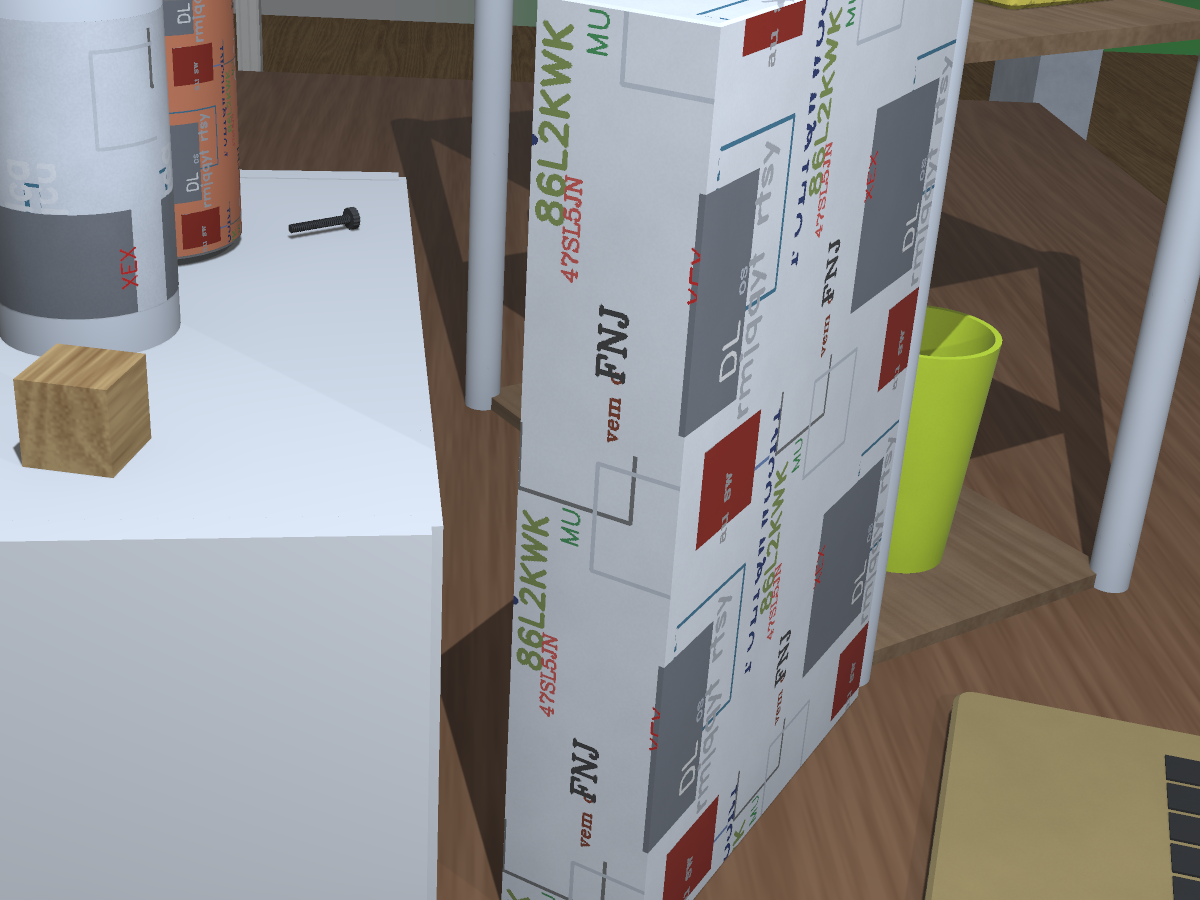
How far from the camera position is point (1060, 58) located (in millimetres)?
2202

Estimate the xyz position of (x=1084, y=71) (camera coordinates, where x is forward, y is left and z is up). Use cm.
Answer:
(221.2, -65.1, 50.9)

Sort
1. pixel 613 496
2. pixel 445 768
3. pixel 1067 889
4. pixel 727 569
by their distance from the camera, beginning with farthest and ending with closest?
1. pixel 445 768
2. pixel 1067 889
3. pixel 727 569
4. pixel 613 496

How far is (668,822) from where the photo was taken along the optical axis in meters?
0.54

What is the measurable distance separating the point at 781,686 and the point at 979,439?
1.265ft

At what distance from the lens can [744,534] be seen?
0.53 m

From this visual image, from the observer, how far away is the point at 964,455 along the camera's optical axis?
760mm

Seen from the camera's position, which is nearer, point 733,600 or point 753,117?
point 753,117

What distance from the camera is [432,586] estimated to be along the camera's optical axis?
1.595 ft

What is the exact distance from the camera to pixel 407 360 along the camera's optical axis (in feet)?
1.93

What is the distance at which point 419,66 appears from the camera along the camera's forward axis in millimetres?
4325

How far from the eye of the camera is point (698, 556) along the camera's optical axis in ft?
1.62

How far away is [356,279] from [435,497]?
7.48 inches

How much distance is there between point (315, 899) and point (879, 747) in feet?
0.82

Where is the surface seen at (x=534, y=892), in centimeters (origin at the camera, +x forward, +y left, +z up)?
(55.9, 2.2, -15.0)

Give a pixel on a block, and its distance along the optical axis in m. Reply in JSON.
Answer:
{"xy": [83, 410], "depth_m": 0.484}

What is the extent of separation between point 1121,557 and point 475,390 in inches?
14.32

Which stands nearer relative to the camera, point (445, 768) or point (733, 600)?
point (733, 600)
